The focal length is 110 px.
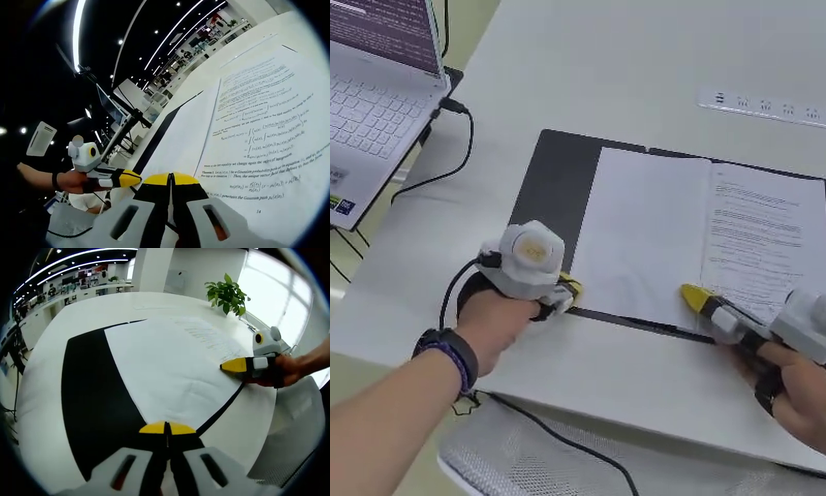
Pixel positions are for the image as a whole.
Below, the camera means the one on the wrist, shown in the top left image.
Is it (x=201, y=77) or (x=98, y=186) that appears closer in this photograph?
(x=98, y=186)

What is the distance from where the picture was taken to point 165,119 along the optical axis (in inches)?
17.65

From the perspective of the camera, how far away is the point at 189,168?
12.8 centimetres

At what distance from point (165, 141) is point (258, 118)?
8.82 inches

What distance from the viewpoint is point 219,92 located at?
0.640 feet

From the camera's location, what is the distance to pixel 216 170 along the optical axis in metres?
0.09

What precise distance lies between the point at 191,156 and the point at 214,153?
40mm

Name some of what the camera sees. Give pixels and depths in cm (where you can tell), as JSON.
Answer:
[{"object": "blank page", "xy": [185, 140], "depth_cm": 18.9}, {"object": "printed page", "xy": [263, 134]}]

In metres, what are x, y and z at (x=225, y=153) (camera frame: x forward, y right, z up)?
(0.097, 0.057, -0.027)

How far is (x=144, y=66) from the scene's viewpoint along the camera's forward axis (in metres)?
4.89

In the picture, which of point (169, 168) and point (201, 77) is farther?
point (201, 77)

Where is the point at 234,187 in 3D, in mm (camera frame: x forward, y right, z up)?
(63, 50, -47)

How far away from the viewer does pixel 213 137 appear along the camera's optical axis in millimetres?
129

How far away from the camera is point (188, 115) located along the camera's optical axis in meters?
0.26

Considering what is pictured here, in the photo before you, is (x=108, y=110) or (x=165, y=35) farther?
(x=165, y=35)

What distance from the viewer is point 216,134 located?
0.425ft

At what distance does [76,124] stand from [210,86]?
1.78 meters

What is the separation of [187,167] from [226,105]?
10.8cm
